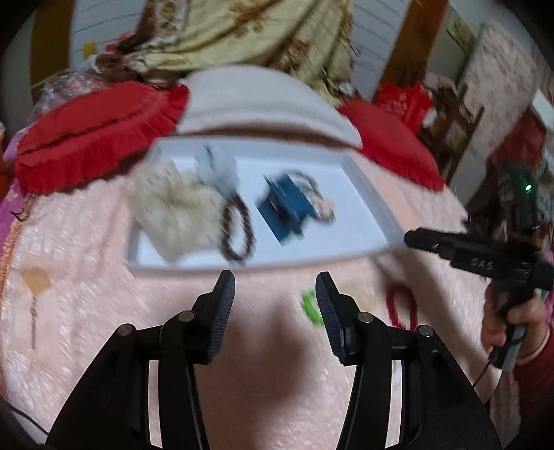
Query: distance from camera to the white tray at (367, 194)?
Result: Close to 33.4cm.
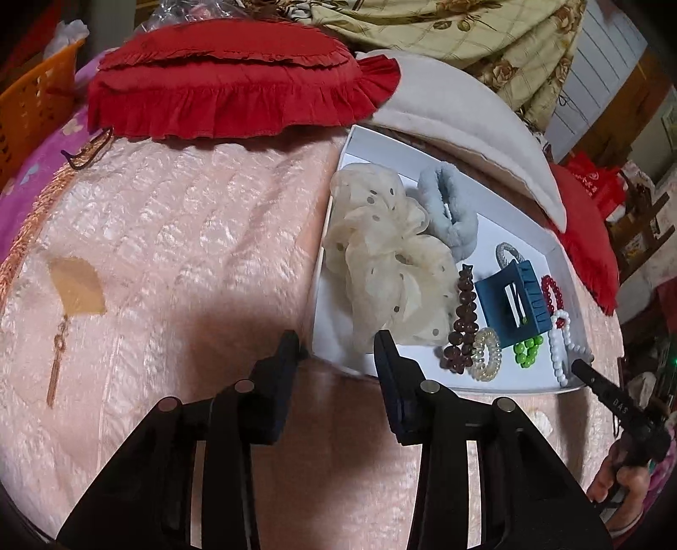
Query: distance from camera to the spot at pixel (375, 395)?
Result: Close to 13.6cm.
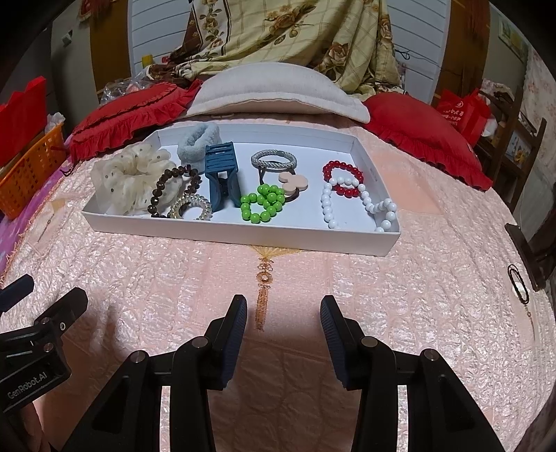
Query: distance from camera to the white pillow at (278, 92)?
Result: Close to 34.1cm.
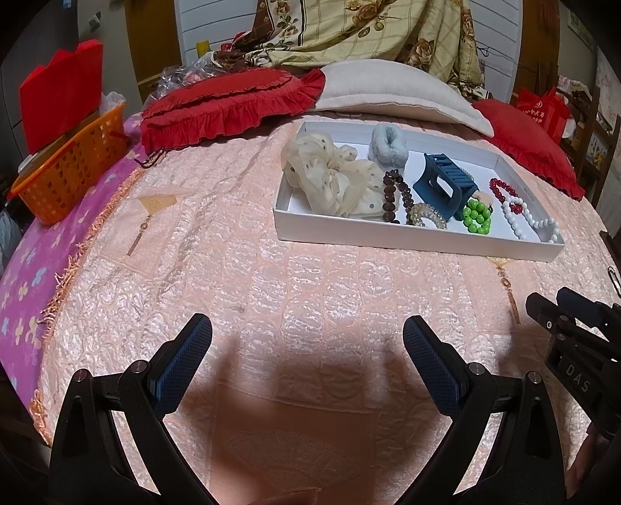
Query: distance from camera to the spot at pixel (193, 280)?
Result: Close to 17.8cm.
